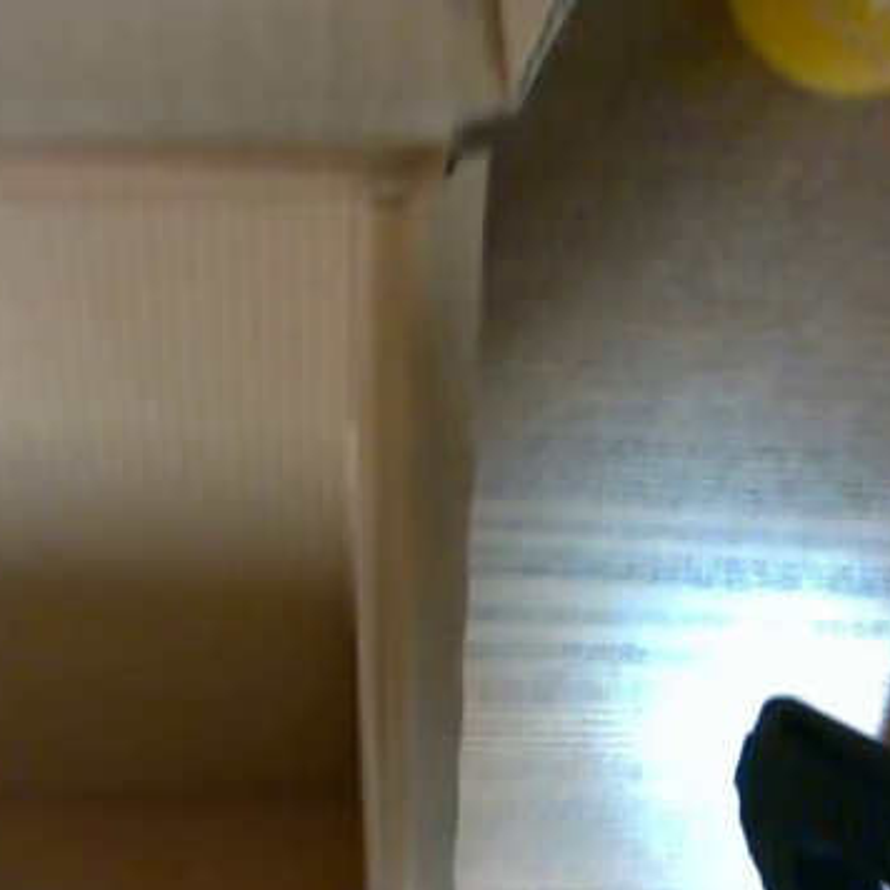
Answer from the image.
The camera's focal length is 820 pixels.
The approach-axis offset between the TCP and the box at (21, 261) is 3.1 inches.
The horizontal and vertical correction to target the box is 2.5 inches to the left and 1.5 inches up.
